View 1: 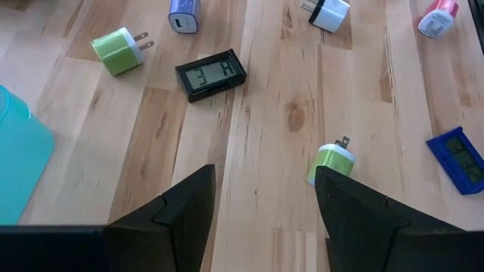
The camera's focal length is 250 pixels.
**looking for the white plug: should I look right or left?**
Right

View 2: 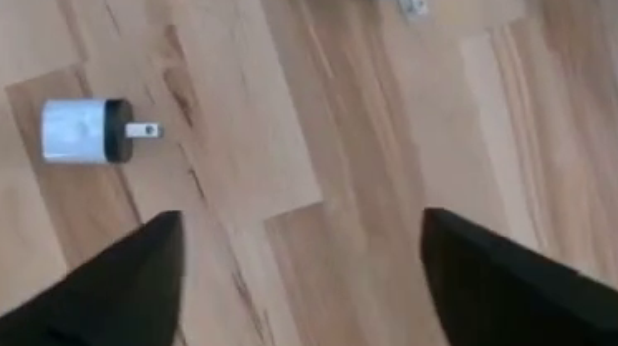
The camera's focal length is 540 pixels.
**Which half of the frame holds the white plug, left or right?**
Left

